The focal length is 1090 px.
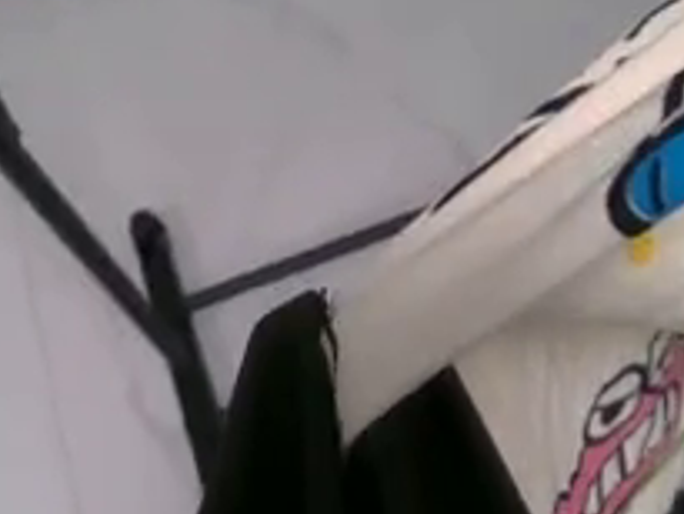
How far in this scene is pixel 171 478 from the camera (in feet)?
3.673

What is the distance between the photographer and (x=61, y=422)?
116.7 cm

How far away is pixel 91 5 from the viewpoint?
141.7 centimetres

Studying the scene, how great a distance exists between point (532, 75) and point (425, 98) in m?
0.122

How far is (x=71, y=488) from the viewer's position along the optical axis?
1.130 metres

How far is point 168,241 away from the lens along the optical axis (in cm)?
123.8

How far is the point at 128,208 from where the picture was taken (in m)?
1.281

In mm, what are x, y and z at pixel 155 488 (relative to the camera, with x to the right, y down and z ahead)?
(-197, 245, 1117)

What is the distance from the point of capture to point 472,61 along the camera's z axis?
1.297 meters

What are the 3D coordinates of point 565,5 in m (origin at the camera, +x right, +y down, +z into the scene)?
(0.253, -0.287, 1.309)

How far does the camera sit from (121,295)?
97.7 centimetres

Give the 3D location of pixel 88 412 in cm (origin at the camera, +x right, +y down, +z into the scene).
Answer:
(-28.0, 17.1, 116.7)

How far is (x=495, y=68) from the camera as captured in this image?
4.219ft
